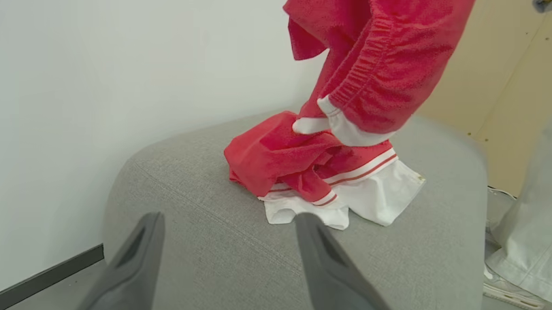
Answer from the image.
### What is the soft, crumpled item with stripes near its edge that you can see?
It is a piece of red and white cloth, possibly a garment.

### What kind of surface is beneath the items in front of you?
A grey, fabric-covered surface

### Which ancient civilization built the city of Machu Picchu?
The Inca civilization built Machu Picchu.

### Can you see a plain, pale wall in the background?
Yes, you can.

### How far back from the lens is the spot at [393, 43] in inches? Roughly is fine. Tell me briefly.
It's about 9 in away.

